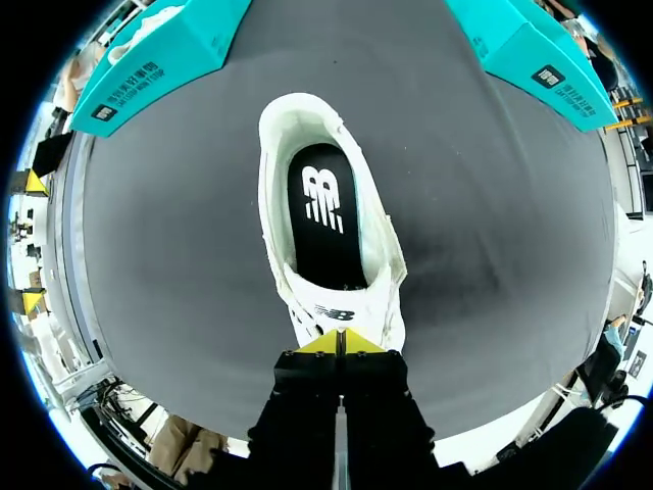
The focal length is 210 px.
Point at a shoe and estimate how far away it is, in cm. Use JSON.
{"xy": [332, 242], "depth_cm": 18.3}
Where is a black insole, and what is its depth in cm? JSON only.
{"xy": [320, 176], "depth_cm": 17.0}
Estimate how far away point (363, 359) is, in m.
0.07
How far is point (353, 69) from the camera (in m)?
0.19
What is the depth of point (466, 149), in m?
0.21
